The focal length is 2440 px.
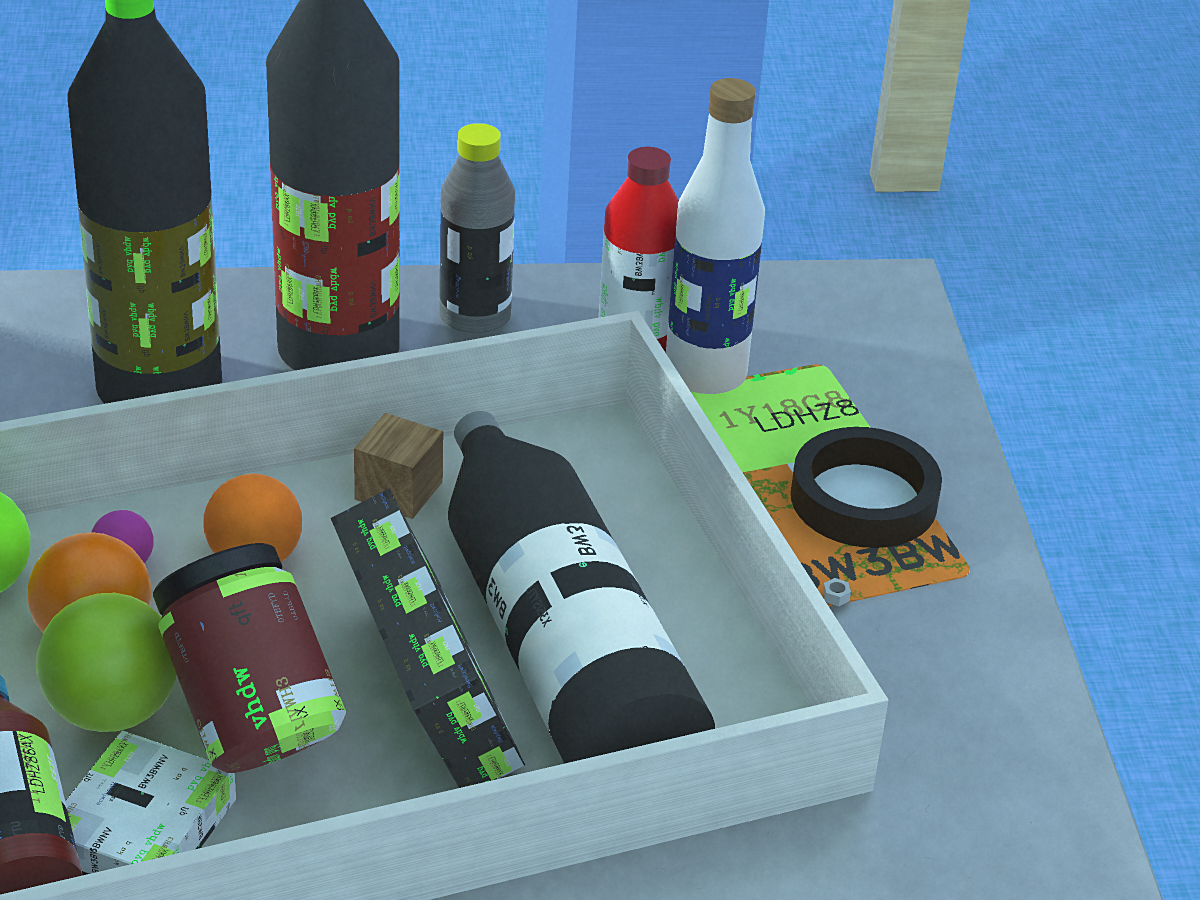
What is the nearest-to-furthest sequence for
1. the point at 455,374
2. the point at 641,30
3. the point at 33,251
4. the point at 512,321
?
the point at 455,374, the point at 512,321, the point at 641,30, the point at 33,251

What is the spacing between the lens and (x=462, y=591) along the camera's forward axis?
5.114 ft

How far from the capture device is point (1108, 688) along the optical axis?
274.0 cm

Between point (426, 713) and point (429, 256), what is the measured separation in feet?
6.64

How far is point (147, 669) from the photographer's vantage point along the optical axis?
1388 mm

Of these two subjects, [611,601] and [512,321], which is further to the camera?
[512,321]

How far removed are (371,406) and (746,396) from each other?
0.903ft

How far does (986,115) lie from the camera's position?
371.5 centimetres

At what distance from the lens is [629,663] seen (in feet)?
4.55

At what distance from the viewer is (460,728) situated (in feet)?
4.54

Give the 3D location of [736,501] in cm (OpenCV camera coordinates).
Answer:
(8.7, 3.3, 154.8)

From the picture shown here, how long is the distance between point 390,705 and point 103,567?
0.624 ft

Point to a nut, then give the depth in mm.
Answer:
(836,587), 1577 mm

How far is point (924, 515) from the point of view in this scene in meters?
1.62

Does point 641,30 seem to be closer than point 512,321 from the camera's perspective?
No

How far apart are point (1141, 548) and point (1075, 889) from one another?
62.73 inches

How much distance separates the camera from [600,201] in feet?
9.38

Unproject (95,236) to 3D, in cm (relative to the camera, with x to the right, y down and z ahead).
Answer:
(-33.1, -14.0, 160.2)
